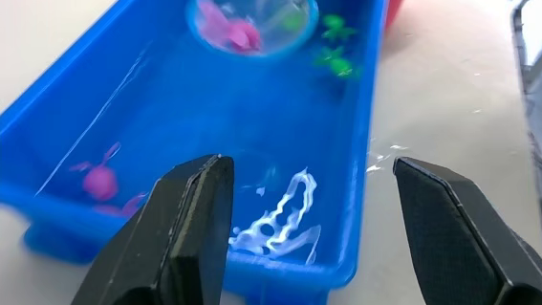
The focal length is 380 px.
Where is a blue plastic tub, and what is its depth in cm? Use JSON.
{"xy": [369, 60], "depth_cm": 25.3}
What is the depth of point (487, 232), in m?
0.062
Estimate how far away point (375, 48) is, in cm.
26.7
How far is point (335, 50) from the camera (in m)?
0.355
